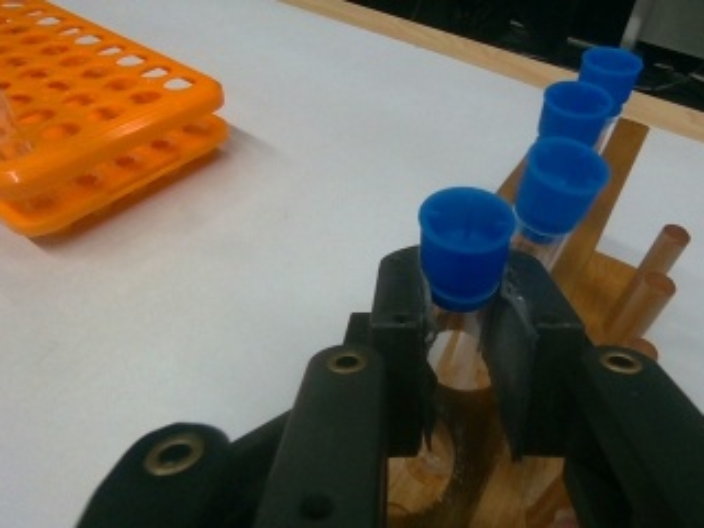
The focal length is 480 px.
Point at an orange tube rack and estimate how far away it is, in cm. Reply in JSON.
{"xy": [113, 106], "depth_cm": 24.8}
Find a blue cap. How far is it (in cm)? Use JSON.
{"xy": [465, 214], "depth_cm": 7.9}
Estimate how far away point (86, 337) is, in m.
0.206
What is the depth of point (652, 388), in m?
0.064
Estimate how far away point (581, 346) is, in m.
0.074
